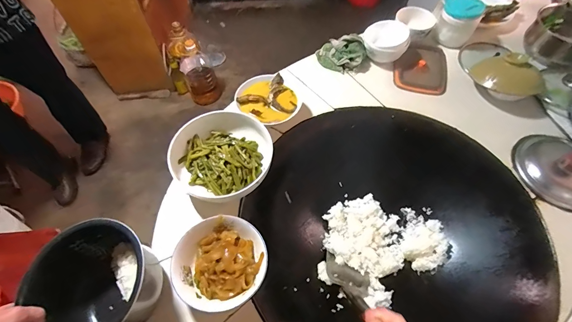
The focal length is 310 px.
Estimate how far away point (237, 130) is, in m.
0.598
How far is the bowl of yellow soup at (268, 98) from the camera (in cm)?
72.5
